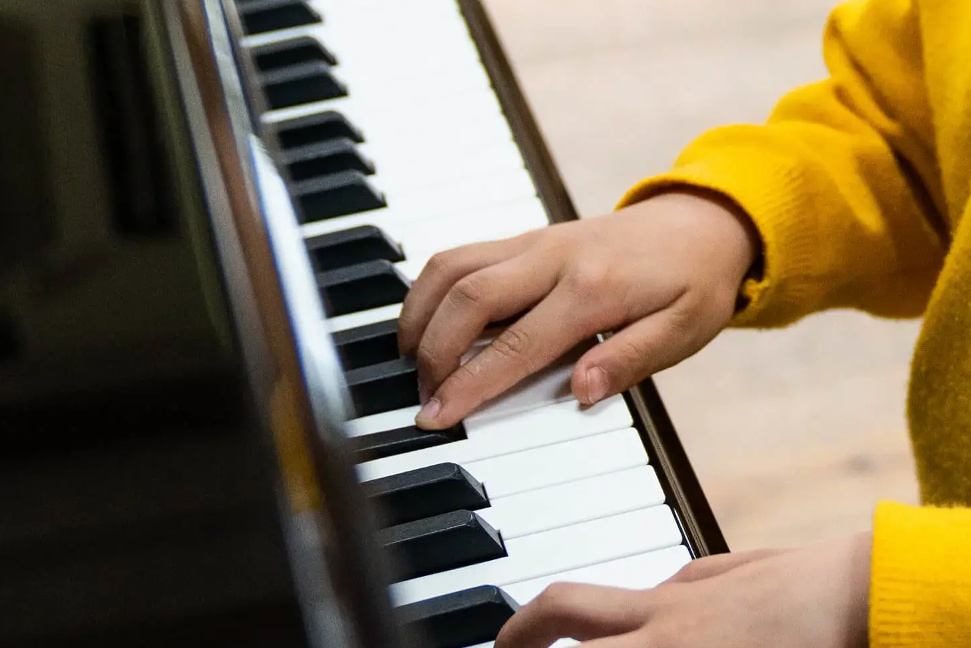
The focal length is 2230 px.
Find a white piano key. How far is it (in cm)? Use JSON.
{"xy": [552, 553], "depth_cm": 99.9}
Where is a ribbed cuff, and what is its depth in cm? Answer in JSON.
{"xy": [961, 619], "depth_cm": 84.9}
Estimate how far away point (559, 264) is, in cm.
110.3
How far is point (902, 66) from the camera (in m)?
1.248
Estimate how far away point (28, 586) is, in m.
0.924
